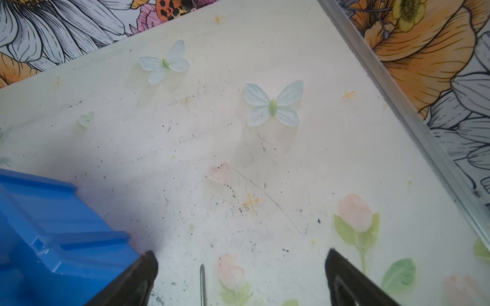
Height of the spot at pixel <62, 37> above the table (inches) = 1
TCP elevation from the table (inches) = 6
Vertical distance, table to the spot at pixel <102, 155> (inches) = 0
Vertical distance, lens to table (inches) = 10
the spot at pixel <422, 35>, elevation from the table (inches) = 1
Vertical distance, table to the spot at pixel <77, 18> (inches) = 2
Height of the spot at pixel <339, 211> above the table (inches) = 0
